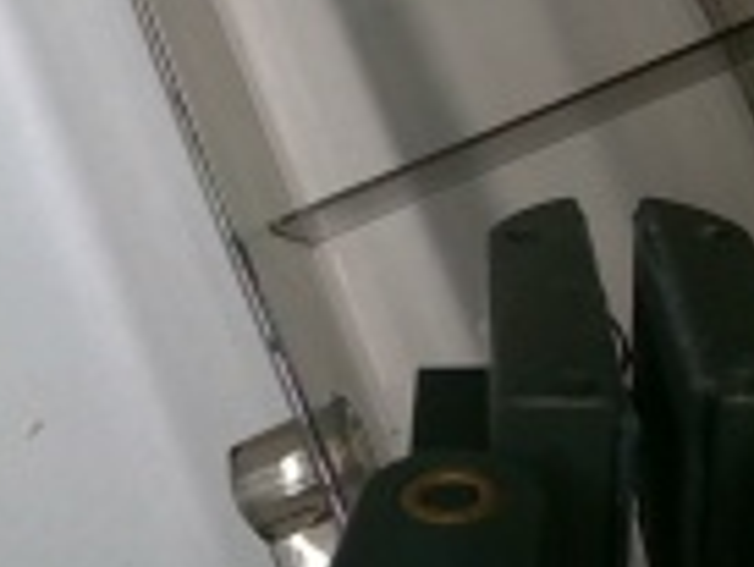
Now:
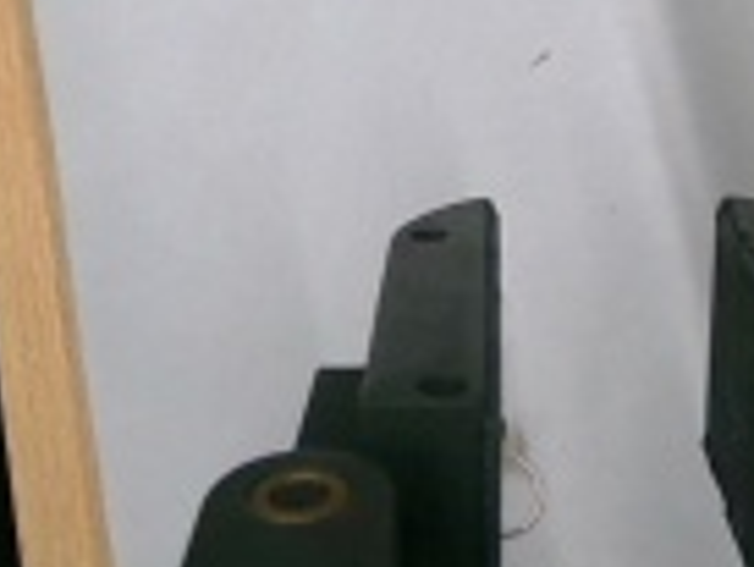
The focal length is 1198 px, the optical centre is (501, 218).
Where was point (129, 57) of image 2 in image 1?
out of view
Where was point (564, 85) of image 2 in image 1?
[63, 451]
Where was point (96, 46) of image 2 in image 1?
out of view
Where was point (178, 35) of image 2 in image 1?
out of view
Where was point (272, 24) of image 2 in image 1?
out of view
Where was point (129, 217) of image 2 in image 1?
out of view
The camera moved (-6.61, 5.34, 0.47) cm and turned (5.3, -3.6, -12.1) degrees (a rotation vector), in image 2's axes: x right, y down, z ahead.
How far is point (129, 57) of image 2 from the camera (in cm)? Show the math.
In image 1: out of view, so can't triangulate
Depth ≈ 16.8 cm
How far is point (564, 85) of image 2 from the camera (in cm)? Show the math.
In image 1: (63, 451)
Lens distortion: small
Without the rotation = (63, 451) rotated by (-5.3, 3.6, 12.1) degrees = (89, 471)
Disparity in x = 89 − 564 = -475 px
Pixels from centre = 89 − 501 = -412 px
Depth = (focal length × move right − pixels from centre × move ahead) / disparity = (1198 × (-6.61) − (-412) × 0.47) / (-475) = (-7918.78 − (-193.64)) / (-475) = -7725.14 / (-475) = 16.3 cm
